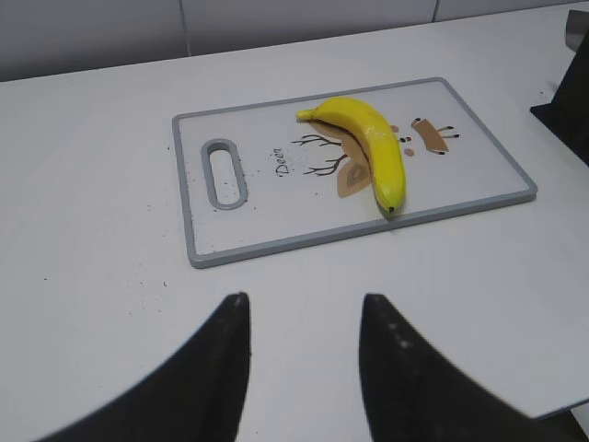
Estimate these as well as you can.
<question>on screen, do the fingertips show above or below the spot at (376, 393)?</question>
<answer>The fingertips appear above the spot at (376, 393) in the image.</answer>
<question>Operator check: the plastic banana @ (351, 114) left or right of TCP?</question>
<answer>Right for the plastic banana @ (351, 114).</answer>
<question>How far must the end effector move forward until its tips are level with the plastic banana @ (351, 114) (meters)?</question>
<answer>0.401 meters from the fingertips.</answer>
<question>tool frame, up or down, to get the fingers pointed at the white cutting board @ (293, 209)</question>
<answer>You'd move down.</answer>
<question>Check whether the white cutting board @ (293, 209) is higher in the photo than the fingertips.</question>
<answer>Yes.</answer>
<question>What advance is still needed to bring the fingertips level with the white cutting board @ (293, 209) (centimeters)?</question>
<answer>I'd say 31.4 centimeters.</answer>
